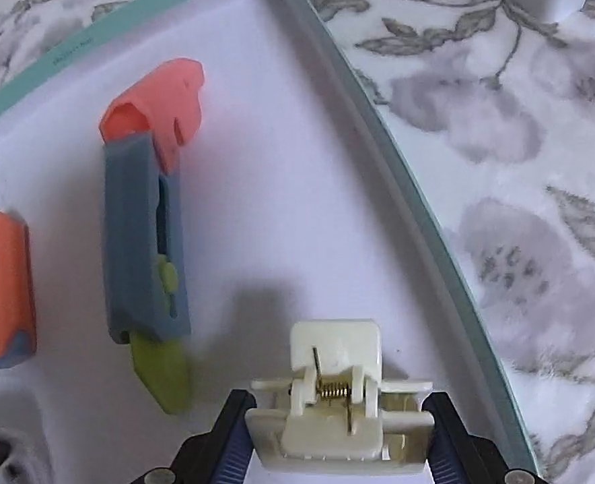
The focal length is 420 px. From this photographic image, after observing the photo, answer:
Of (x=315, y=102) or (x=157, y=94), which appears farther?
(x=315, y=102)

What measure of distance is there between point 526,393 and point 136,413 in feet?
0.488

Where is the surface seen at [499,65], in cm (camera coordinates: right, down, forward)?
(9.3, -8.7, 16.8)

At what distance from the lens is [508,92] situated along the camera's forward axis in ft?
0.534

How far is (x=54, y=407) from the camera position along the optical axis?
15.1 cm

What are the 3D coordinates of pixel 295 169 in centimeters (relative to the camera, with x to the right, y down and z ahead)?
(-0.1, -2.9, 16.3)

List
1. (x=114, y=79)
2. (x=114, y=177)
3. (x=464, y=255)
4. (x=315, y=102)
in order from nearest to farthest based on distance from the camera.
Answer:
(x=114, y=177)
(x=464, y=255)
(x=315, y=102)
(x=114, y=79)

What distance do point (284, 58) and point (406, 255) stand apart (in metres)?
0.109

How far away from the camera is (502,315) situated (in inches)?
5.36

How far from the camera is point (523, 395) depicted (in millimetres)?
126

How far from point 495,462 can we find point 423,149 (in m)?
0.123

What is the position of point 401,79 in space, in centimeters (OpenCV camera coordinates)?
(4.5, -7.4, 17.2)

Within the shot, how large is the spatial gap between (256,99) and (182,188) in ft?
0.167

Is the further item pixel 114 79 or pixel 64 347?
pixel 114 79

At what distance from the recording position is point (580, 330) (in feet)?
0.422

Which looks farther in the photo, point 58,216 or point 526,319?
point 58,216

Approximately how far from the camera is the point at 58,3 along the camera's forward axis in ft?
0.804

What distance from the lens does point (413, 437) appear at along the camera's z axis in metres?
0.092

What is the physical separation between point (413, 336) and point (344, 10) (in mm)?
164

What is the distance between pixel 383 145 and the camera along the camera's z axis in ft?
0.454

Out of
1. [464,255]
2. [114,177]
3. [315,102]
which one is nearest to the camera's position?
[114,177]

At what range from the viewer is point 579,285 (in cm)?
13.4

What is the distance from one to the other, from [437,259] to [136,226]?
9.4cm
